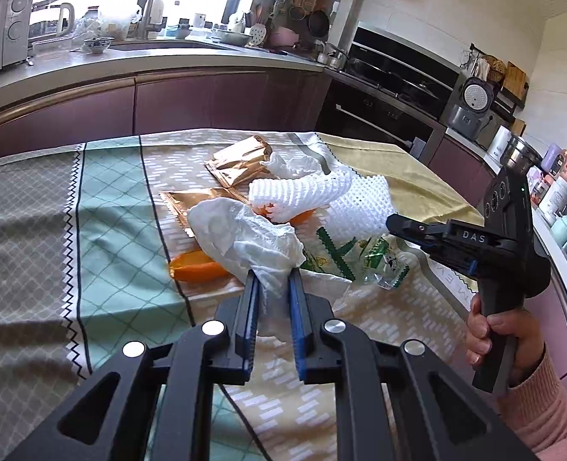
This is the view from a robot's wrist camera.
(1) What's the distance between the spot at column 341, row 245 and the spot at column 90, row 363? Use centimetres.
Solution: about 24 centimetres
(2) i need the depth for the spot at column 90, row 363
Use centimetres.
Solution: about 12 centimetres
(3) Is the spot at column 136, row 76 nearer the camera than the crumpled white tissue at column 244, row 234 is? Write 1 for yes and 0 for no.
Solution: 0
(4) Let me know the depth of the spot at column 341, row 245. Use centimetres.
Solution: about 26 centimetres
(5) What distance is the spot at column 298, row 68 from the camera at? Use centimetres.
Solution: about 122 centimetres
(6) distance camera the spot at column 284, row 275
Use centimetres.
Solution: about 11 centimetres
